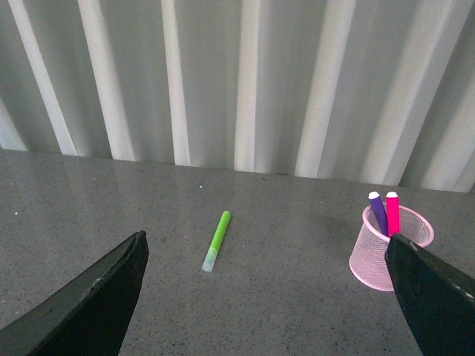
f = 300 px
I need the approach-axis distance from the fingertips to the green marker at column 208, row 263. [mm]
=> 246 millimetres.
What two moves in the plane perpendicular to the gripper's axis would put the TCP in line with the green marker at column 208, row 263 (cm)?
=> 5.1 centimetres left, 25.8 centimetres down.
